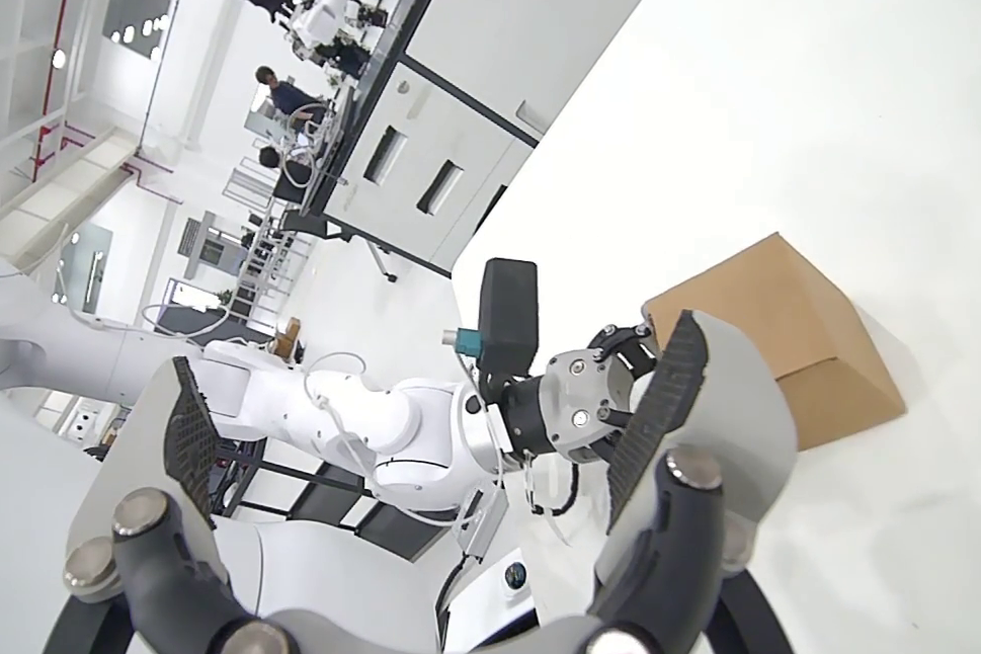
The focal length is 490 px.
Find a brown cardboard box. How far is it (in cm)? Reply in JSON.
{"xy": [803, 323], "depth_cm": 23.0}
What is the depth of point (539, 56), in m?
0.906
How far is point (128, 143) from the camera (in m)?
5.975
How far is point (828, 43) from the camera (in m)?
0.364
